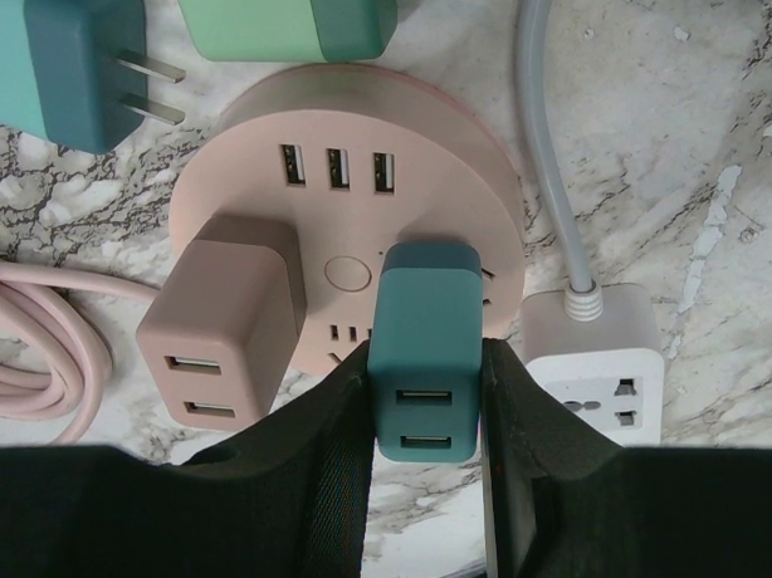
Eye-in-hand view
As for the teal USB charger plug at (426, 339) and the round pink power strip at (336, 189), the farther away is the round pink power strip.
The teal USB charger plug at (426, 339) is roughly 0.025 m across.
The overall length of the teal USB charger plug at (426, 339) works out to 0.056 m.
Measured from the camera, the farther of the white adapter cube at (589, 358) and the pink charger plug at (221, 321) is the white adapter cube.
